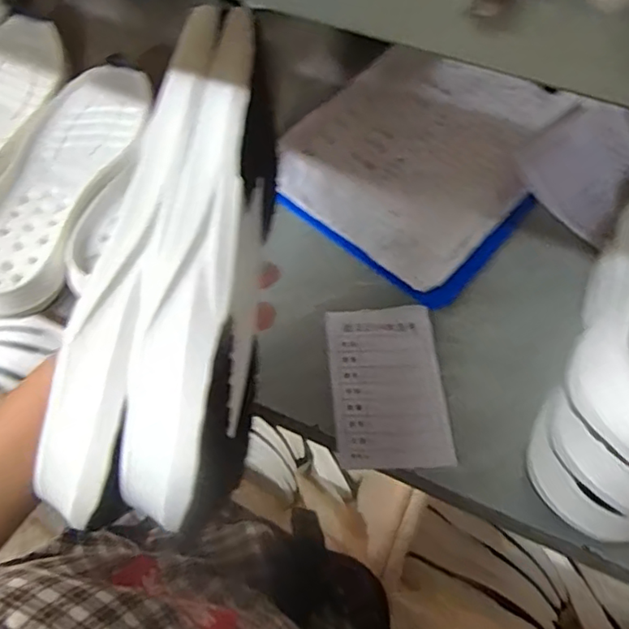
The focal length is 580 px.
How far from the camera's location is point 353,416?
0.45 meters

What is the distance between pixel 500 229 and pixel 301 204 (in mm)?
177

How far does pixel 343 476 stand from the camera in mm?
1130

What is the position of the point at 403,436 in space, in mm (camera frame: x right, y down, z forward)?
(66, 91, 453)

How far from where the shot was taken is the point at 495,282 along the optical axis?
0.50 m

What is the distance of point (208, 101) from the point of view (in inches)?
10.59

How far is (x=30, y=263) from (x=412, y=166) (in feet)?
1.17

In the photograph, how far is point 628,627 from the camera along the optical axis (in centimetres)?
102.3

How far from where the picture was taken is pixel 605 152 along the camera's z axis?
20.42 inches

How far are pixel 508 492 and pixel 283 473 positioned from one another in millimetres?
766

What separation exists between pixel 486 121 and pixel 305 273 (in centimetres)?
24.4

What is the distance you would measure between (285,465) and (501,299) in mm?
749

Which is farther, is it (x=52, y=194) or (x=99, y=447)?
(x=52, y=194)

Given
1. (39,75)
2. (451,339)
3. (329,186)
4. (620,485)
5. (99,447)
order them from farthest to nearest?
(39,75), (329,186), (451,339), (620,485), (99,447)

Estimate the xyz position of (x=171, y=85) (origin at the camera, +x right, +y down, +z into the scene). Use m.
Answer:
(-0.071, -0.114, 0.277)

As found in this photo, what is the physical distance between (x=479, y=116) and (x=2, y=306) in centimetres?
47.0

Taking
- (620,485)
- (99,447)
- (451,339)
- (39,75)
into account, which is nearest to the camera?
(99,447)

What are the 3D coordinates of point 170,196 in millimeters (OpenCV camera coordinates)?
(-69, -57, 270)

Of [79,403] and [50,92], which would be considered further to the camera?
[50,92]

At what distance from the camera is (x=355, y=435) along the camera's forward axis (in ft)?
1.47

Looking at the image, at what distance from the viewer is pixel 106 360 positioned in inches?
10.31

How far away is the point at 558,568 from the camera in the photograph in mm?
978

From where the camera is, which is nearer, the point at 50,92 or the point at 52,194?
the point at 52,194
